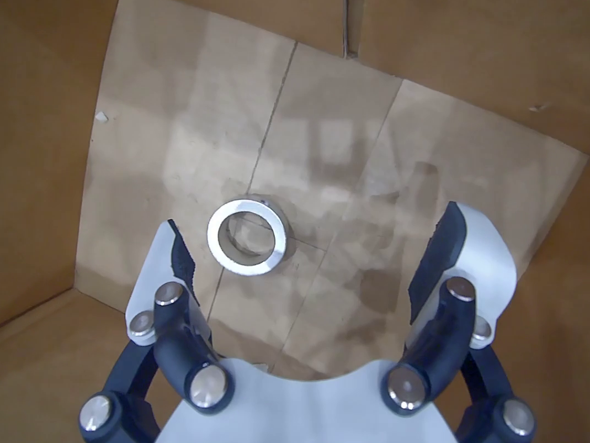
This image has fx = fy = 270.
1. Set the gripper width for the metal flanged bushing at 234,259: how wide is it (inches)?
Looks like 2.0 inches.
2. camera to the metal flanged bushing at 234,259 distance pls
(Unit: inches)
Approximately 6.7 inches.
